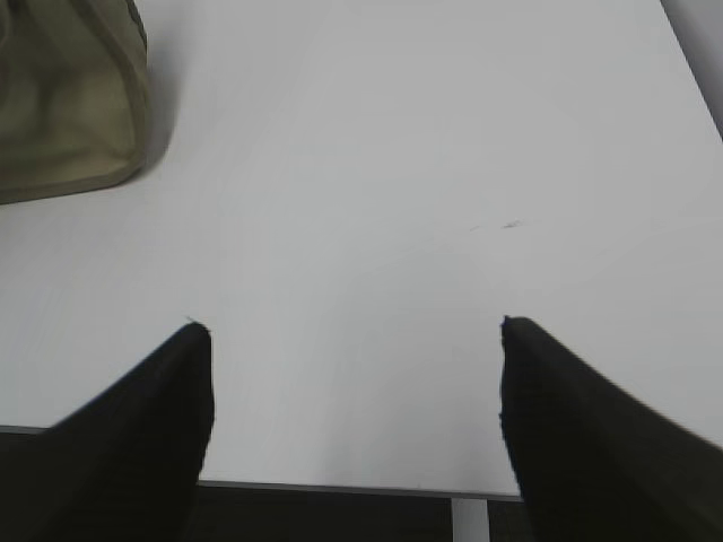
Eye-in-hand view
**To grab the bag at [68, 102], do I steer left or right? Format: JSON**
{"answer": "left"}

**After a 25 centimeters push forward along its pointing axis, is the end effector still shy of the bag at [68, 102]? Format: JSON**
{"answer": true}

